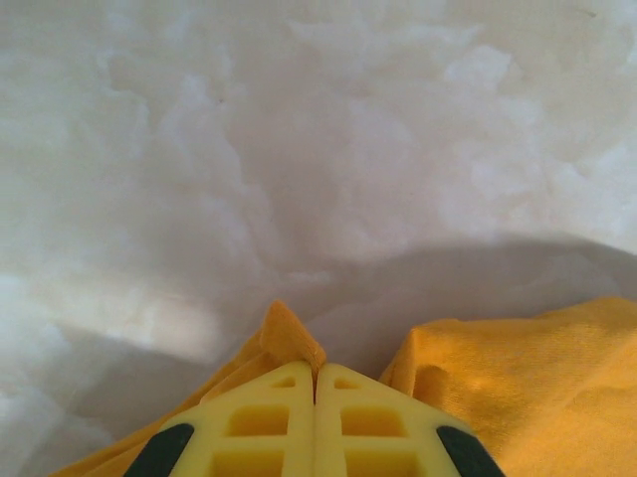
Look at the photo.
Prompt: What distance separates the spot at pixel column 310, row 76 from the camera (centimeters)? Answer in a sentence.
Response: The distance from the camera to the spot at pixel column 310, row 76 is 12.1 centimeters.

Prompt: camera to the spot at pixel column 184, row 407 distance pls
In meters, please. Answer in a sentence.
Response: Relative to the camera, the spot at pixel column 184, row 407 sits at a depth of 0.124 meters.

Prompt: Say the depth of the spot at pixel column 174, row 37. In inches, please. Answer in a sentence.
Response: The spot at pixel column 174, row 37 is at a depth of 4.6 inches.

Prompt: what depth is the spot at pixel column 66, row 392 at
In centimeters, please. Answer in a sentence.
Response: Seen from the camera, the spot at pixel column 66, row 392 lies at a depth of 12.3 centimeters.

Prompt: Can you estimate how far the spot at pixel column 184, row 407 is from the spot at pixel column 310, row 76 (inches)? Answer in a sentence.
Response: Going straight from the spot at pixel column 310, row 76 to the spot at pixel column 184, row 407 covers 4.4 inches.

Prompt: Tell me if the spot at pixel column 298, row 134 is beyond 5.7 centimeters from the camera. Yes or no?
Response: yes

